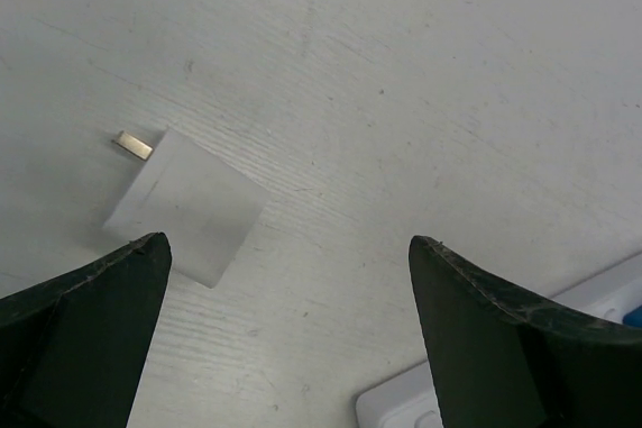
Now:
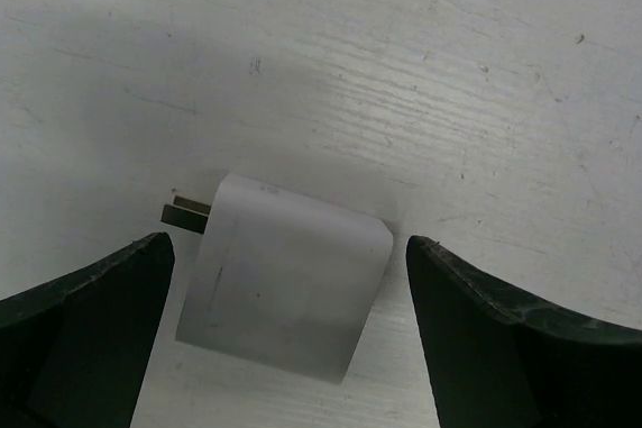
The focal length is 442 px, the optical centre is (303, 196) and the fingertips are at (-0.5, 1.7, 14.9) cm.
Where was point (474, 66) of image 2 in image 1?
[324, 96]
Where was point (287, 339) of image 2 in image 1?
[189, 245]
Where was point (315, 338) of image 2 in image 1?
[207, 247]
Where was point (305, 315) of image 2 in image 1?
[204, 228]
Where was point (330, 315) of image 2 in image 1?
[220, 231]
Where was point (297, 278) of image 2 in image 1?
[205, 201]
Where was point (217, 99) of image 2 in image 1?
[157, 81]
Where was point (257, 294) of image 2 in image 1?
[176, 206]
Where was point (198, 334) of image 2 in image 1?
[125, 224]
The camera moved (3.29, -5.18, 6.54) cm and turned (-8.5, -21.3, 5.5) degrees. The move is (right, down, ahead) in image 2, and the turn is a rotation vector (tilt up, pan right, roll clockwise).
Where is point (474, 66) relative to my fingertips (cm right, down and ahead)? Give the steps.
Match in image 1: (324, 96)
Lens distortion: small
With the camera's turn undone = (324, 96) rotated by (8.5, 21.3, -5.5) degrees = (490, 0)
Parallax in y = 0 − 66 = -66 px
Pixels from centre = 0 − 196 = -196 px
Depth = (focal length × move down − pixels from centre × move ahead) / parallax = (442 × (-5.18) − (-196) × 6.54) / (-66) = (-2289.56 − (-1281.84)) / (-66) = -1007.72 / (-66) = 15.3 cm
Right of the camera = (x − centre x) × depth / focal length = (474 − 303) × 15.3 / 442 = 5.9 cm
Down from the camera = (y − centre y) × depth / focal length = (66 − 196) × 15.3 / 442 = -4.5 cm
Offset = (right, down, depth) − fingertips = (5.9, -4.5, 15.3) − (-0.5, 1.7, 14.9) = (6.4, -6.2, 0.4) cm
Between the fingers? no
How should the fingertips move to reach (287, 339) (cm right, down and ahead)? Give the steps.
Match in image 1: (189, 245)
Lens distortion: small
With the camera's turn undone = (189, 245) rotated by (8.5, 21.3, -5.5) degrees = (358, 181)
Parallax in y = 181 − 339 = -158 px
Pixels from centre = 181 − 196 = -15 px
Depth = (focal length × move down − pixels from centre × move ahead) / parallax = (442 × (-5.18) − (-15) × 6.54) / (-158) = (-2289.56 − (-98.1)) / (-158) = -2191.46 / (-158) = 13.9 cm
Right of the camera = (x − centre x) × depth / focal length = (287 − 303) × 13.9 / 442 = -0.5 cm
Down from the camera = (y − centre y) × depth / focal length = (339 − 196) × 13.9 / 442 = 4.5 cm
Offset = (right, down, depth) − fingertips = (-0.5, 4.5, 13.9) − (-0.5, 1.7, 14.9) = (0.0, 2.8, -1.0) cm
Between the fingers? maybe
